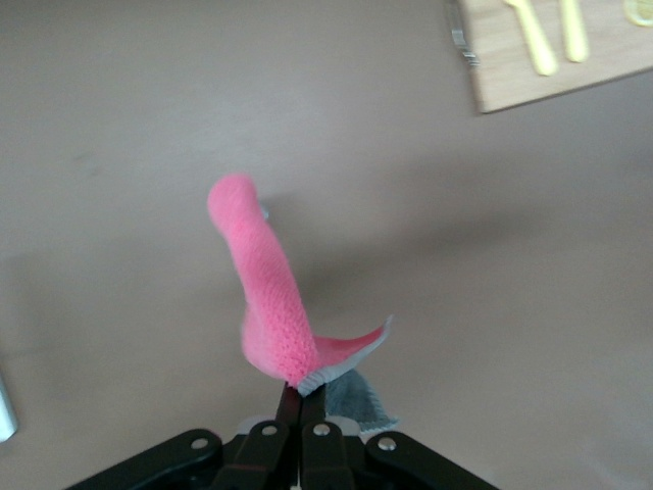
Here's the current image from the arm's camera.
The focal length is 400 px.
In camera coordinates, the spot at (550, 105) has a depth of 21.8 inches.
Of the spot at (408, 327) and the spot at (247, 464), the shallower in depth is the spot at (247, 464).
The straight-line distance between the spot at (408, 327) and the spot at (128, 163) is 17.1 inches.
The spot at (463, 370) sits 23.3 inches from the camera.
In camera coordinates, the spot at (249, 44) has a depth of 19.4 inches.
